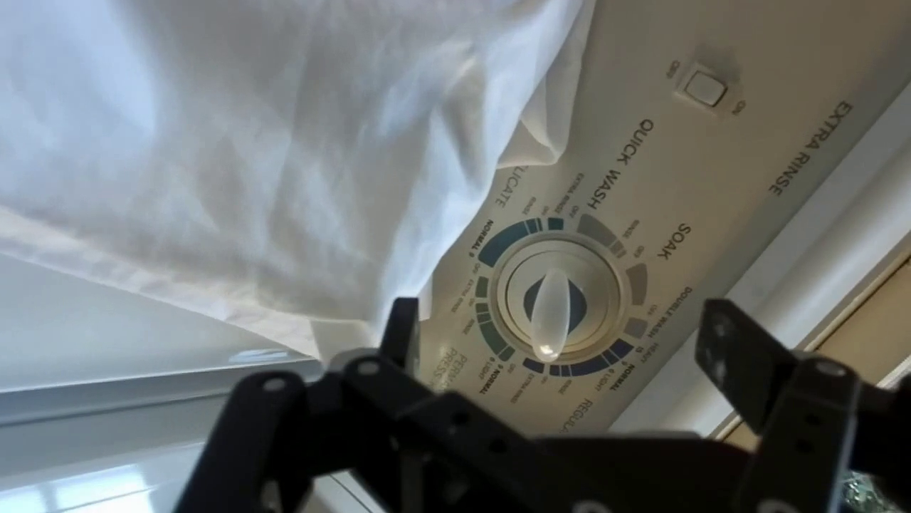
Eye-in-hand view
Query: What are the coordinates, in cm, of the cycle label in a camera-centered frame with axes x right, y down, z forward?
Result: 2.6, -3.5, 26.2
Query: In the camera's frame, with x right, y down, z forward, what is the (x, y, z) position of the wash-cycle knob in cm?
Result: 4.8, 2.0, 24.9
